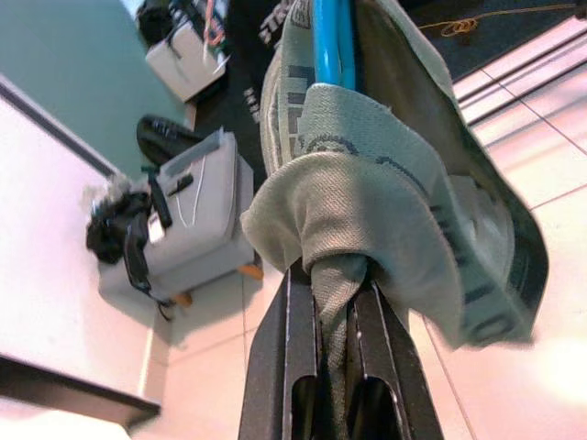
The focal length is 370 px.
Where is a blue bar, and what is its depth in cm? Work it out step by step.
Pixel: (332, 41)
Endpoints: (313, 45), (353, 44)
Size in the image = sqrt((353 - 313)^2 + (45 - 44)^2) = 40 px
Real size ≈ 1.2 cm
Depth = focal length * real size / size in the image = 370 * 1.2 / 40 = 11.1 cm
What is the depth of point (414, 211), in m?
0.09
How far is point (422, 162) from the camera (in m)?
0.10
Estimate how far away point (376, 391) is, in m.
0.07
